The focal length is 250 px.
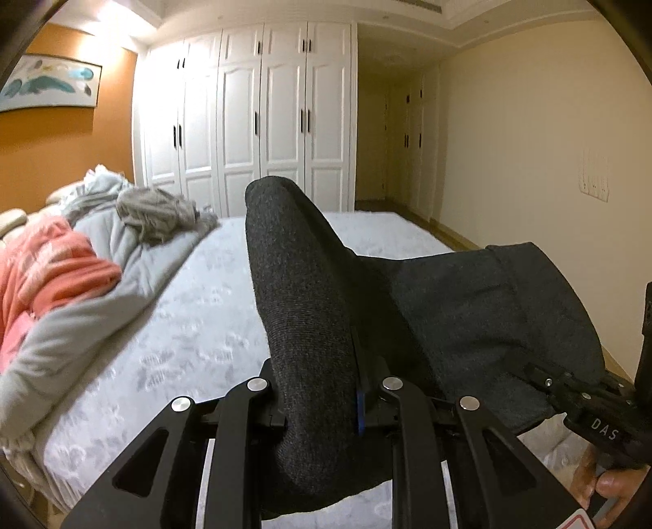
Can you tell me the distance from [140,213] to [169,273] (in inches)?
18.37

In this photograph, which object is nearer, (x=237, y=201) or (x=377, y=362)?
(x=377, y=362)

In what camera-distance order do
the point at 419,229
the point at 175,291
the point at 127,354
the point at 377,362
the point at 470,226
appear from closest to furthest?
1. the point at 377,362
2. the point at 127,354
3. the point at 175,291
4. the point at 419,229
5. the point at 470,226

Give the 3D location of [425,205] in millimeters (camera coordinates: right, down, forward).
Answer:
(1343, -941, 3196)

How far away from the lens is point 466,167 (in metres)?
2.197

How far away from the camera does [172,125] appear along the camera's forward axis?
67.10 inches

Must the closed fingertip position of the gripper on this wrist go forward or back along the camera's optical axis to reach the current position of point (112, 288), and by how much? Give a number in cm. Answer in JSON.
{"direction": "forward", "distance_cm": 43.9}

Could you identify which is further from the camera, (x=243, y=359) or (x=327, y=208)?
(x=327, y=208)

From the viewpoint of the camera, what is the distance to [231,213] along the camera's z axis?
220.2 centimetres

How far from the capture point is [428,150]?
289.1 cm

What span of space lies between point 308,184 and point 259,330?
6.007 feet

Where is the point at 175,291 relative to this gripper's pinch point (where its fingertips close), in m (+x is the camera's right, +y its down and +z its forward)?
(-0.527, 0.025, 0.627)

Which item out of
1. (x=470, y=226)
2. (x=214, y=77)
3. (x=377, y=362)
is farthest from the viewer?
(x=470, y=226)

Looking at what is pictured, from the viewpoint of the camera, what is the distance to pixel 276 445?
6.5cm

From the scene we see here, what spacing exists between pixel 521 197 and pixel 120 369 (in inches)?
98.80

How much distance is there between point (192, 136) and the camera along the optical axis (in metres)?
1.804

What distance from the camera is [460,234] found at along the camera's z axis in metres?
2.488

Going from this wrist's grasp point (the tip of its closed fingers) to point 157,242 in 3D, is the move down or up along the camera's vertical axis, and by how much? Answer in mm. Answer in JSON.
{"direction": "up", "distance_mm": 193}

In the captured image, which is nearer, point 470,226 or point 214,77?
point 214,77

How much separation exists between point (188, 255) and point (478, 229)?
8.042 feet

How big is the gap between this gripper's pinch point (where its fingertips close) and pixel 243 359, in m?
0.447

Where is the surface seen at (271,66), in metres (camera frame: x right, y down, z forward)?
(-0.490, -1.805, 1.606)

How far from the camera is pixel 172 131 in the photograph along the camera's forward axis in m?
1.732

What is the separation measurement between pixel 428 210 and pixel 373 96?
2.230m

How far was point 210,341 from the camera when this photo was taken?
557 millimetres

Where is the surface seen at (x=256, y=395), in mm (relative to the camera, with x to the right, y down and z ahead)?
(-23, 40, 73)

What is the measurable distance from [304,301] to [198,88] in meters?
2.524
